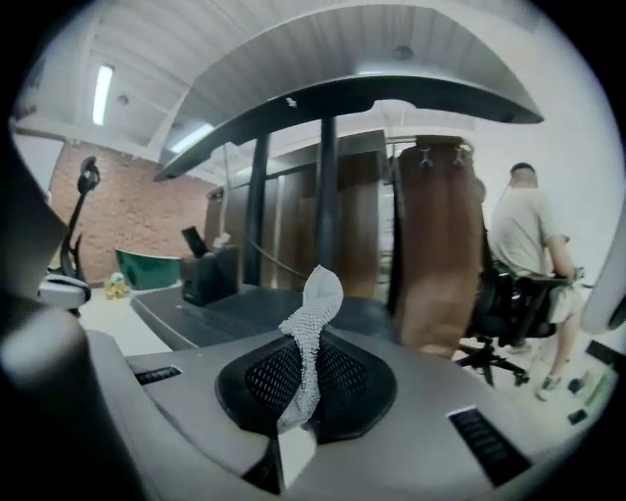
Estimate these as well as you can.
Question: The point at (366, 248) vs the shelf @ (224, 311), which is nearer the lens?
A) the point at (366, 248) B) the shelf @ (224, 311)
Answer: B) the shelf @ (224, 311)

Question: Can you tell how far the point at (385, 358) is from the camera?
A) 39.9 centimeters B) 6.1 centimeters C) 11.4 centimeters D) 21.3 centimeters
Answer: B) 6.1 centimeters

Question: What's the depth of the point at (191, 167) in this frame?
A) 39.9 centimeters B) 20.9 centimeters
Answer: A) 39.9 centimeters

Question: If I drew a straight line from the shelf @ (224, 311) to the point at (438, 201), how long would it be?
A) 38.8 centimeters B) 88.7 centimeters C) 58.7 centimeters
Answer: C) 58.7 centimeters

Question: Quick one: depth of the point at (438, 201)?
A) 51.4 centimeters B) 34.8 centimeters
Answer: B) 34.8 centimeters

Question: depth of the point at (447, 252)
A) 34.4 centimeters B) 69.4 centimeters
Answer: A) 34.4 centimeters

